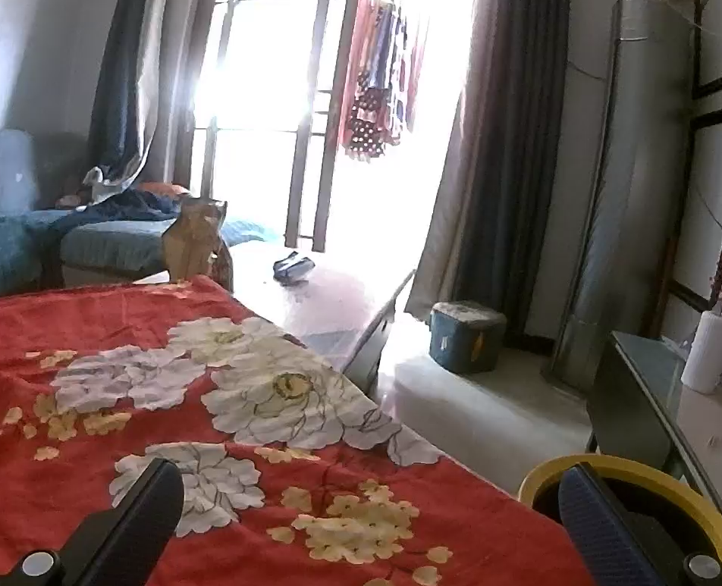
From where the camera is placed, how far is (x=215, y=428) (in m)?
0.371

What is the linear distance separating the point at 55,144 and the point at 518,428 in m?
3.132

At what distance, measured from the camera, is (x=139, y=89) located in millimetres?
2341

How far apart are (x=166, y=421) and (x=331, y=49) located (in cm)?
254.5

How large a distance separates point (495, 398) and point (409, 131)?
1881 mm

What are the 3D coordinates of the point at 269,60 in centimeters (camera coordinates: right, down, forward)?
(-54.8, -140.6, 251.9)

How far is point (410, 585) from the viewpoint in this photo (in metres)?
0.230

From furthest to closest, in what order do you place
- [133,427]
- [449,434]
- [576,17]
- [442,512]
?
[576,17] → [449,434] → [133,427] → [442,512]

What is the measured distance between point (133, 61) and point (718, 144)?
9.780ft

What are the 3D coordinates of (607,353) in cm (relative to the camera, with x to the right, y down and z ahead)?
(76.3, 17.5, 129.5)

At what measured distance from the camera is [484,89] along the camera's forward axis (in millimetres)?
1927

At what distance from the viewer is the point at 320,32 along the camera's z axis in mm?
2323

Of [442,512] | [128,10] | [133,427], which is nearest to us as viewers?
[442,512]

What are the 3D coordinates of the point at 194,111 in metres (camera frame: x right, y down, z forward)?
(-1.044, -1.159, 2.658)

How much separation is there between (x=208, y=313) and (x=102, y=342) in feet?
0.531

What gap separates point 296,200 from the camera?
2605 mm

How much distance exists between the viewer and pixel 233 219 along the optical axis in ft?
7.103

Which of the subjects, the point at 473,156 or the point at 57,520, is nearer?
the point at 57,520

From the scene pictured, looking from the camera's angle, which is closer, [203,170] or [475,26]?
[475,26]

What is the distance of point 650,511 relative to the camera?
43.9 centimetres

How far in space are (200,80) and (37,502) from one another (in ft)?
9.527

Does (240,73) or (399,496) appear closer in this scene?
(399,496)

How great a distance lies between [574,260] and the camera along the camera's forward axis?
6.664 feet
